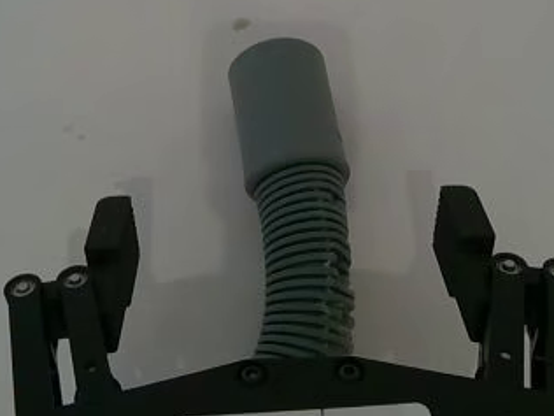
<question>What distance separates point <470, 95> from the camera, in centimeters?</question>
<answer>20.7</answer>
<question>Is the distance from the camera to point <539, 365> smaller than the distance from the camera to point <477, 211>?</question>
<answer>yes</answer>
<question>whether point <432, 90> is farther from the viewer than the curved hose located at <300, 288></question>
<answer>yes</answer>
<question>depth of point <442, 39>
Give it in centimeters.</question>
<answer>21.4</answer>
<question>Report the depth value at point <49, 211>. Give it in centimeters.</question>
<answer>19.2</answer>
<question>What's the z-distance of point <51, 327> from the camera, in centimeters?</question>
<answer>14.9</answer>
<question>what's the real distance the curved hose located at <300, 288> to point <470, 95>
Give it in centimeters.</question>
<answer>8.6</answer>
